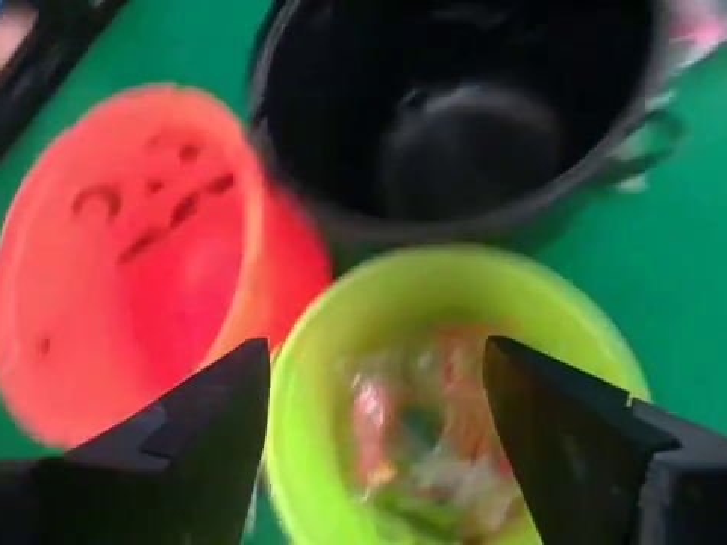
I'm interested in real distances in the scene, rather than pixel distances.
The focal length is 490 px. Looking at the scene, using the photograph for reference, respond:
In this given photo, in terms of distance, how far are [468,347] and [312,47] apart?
0.177 meters

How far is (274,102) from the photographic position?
0.812 ft

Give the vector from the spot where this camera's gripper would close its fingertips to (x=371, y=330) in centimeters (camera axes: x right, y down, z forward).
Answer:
(-0.1, 1.0, 13.7)

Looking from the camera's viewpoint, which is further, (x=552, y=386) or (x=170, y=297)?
(x=170, y=297)

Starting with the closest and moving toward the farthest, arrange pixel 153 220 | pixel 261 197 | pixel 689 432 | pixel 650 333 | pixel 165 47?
pixel 689 432 → pixel 261 197 → pixel 650 333 → pixel 153 220 → pixel 165 47

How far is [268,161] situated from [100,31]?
15.74 inches

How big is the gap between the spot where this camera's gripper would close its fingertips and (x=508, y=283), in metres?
0.108

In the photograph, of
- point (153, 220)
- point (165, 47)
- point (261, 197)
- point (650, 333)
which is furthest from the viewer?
point (165, 47)

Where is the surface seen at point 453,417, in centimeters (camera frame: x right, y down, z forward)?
(4.3, 7.0, 24.1)

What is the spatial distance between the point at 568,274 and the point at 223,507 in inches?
10.56

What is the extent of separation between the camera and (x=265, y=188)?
222 mm

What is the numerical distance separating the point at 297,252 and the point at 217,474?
18.7 cm

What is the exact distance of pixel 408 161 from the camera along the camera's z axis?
1.107 ft

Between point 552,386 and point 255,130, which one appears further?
point 255,130

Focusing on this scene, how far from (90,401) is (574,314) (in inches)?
9.95

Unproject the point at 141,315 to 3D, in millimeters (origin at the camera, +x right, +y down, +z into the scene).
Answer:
(-162, 31, 350)

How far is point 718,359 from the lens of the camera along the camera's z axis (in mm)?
266

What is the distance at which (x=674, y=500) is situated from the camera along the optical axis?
2.24 inches

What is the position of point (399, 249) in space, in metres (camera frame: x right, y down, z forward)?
(0.014, -0.009, 0.193)

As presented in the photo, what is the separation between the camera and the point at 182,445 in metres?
0.060

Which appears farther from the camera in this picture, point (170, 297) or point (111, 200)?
point (170, 297)

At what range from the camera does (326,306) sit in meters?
0.218

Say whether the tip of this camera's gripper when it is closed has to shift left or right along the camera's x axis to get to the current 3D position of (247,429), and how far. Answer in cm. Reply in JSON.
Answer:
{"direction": "left", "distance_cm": 2.5}

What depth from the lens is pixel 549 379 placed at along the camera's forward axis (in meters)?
0.084

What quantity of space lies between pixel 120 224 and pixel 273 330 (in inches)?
6.53

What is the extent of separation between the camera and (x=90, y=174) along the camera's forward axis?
0.978 ft

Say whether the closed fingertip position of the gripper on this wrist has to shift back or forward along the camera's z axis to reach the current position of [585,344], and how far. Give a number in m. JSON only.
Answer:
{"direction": "forward", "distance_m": 0.078}
